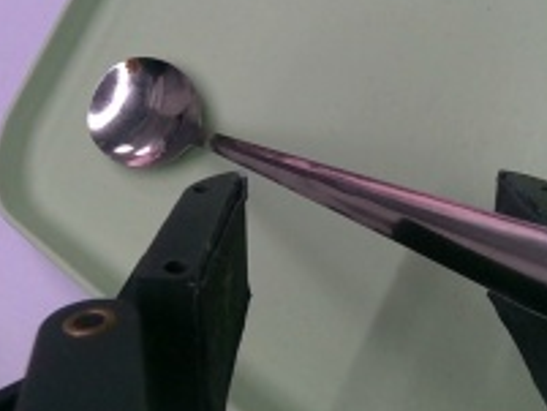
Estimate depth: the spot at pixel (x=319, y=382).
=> Estimated at 14.2cm.
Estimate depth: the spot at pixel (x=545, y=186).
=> Estimated at 9.2cm.
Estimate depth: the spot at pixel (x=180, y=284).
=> Estimated at 7.5cm.
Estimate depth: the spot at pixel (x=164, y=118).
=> Estimated at 18.3cm.
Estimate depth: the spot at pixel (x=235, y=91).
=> Estimated at 18.1cm.
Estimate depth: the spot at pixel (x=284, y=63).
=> Estimated at 17.4cm.
